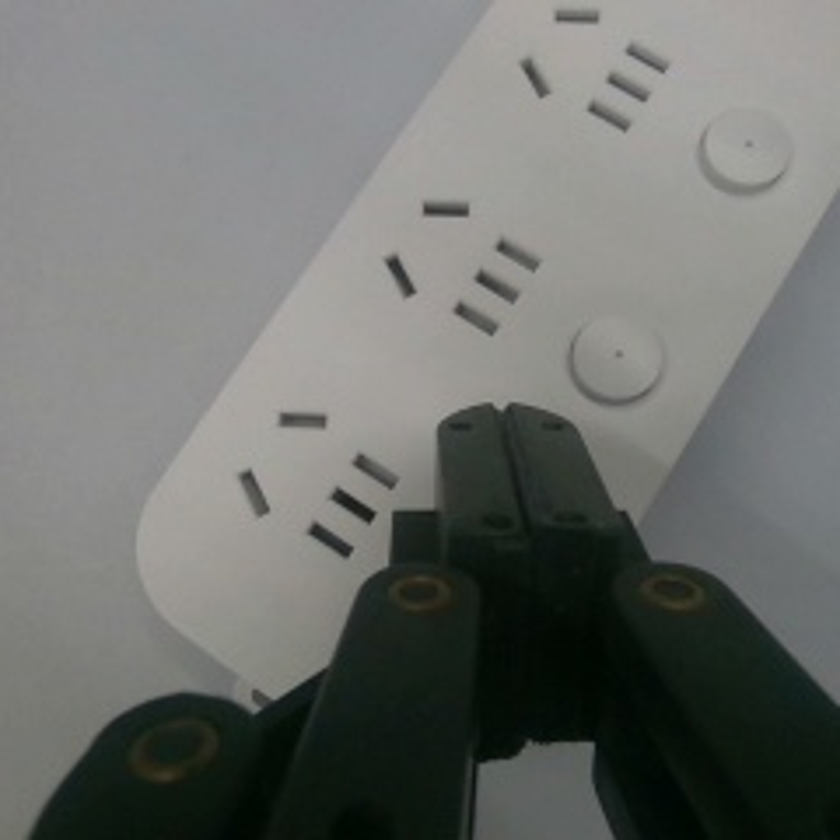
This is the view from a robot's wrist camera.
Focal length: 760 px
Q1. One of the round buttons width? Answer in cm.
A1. About 1.4 cm across.

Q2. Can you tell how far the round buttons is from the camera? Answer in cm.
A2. The camera is 11.9 cm from the round buttons.

